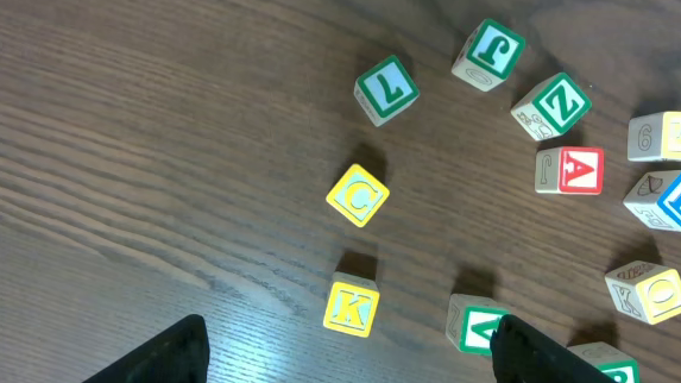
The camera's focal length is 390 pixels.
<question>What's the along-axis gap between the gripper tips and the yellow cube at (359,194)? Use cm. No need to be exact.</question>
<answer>about 15 cm</answer>
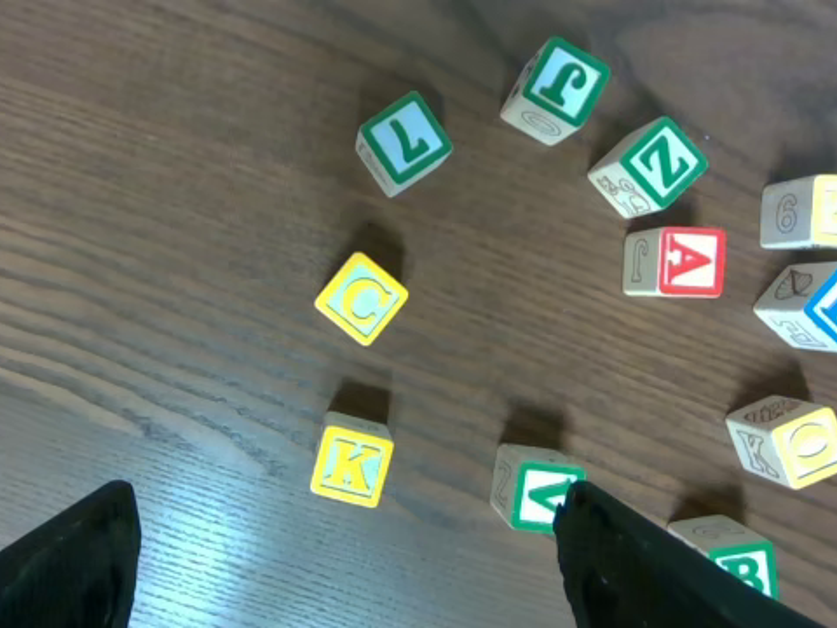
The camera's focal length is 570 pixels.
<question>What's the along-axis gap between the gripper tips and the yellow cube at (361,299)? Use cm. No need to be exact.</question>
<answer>about 15 cm</answer>
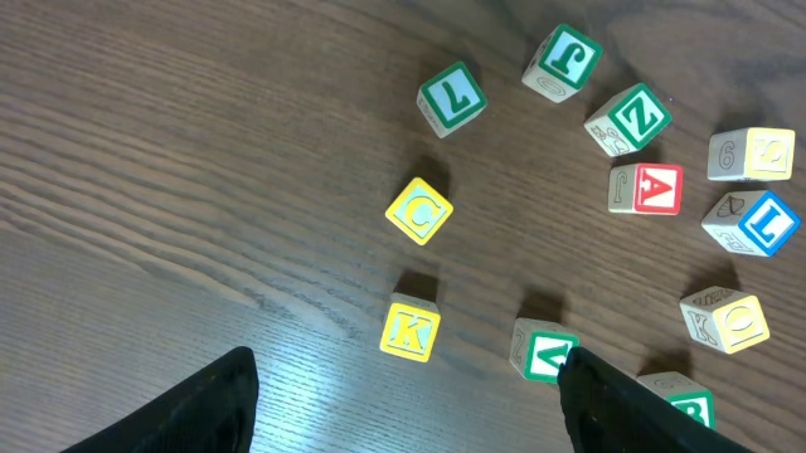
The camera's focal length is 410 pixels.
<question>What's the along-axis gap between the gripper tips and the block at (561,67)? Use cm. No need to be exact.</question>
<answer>about 19 cm</answer>
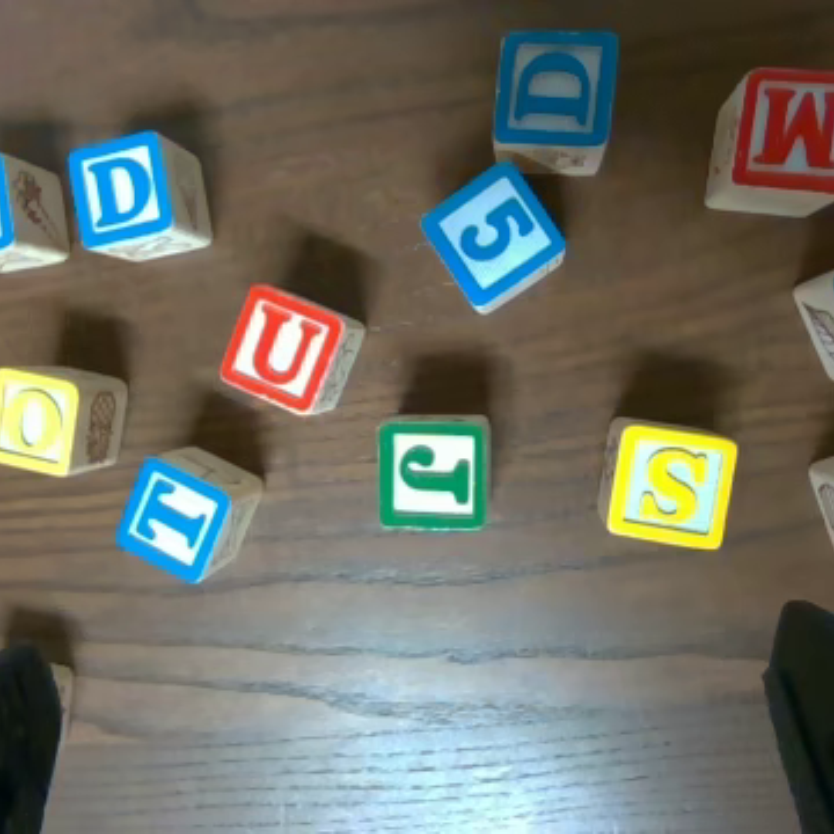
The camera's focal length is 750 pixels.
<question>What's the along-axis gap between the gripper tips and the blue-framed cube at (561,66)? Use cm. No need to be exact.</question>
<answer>about 15 cm</answer>
